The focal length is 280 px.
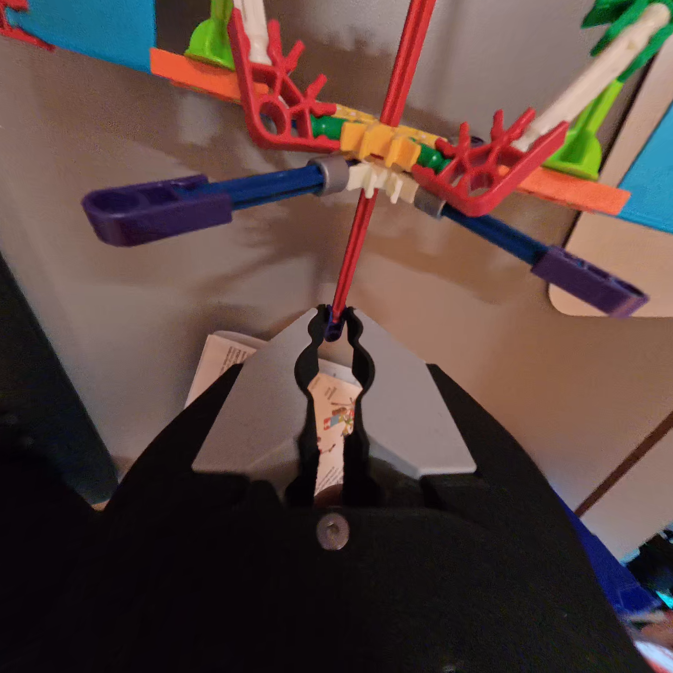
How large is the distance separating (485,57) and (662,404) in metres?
0.325

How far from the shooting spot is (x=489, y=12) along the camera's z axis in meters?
0.115

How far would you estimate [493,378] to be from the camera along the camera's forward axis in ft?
0.734

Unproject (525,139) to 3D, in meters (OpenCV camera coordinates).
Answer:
(0.043, -0.045, 0.064)

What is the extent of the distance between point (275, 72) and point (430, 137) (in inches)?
1.67

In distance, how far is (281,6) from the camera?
11.0cm

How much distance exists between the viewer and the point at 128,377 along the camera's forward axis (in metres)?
0.196

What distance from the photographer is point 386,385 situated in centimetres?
8.6

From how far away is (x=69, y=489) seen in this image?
8.62 inches

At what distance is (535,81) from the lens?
0.128 metres

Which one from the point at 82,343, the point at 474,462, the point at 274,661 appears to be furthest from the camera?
the point at 82,343

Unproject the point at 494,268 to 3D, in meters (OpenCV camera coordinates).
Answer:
(0.098, -0.042, 0.175)

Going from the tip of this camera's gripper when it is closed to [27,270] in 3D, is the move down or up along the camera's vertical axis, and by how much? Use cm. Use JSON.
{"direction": "up", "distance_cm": 2.1}

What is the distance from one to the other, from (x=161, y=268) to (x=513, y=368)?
0.252 m

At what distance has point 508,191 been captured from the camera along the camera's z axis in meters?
0.066

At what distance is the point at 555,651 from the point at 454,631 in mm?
13

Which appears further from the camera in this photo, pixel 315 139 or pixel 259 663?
pixel 315 139

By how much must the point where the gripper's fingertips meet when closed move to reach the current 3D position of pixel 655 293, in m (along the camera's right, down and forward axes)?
(0.214, -0.014, 0.037)

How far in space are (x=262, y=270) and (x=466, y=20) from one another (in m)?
0.141

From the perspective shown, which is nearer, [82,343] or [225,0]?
[225,0]

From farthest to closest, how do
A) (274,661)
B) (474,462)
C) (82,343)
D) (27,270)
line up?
(82,343) > (27,270) > (474,462) > (274,661)

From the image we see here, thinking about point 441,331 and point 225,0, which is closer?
point 225,0

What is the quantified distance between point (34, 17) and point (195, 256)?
0.090 m

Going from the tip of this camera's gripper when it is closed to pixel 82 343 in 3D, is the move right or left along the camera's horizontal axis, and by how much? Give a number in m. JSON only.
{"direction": "left", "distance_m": 0.161}

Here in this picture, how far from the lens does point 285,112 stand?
0.067 meters

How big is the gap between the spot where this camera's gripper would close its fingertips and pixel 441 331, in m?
0.086

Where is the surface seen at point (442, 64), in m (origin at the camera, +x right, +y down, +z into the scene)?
(0.046, -0.118, 0.122)
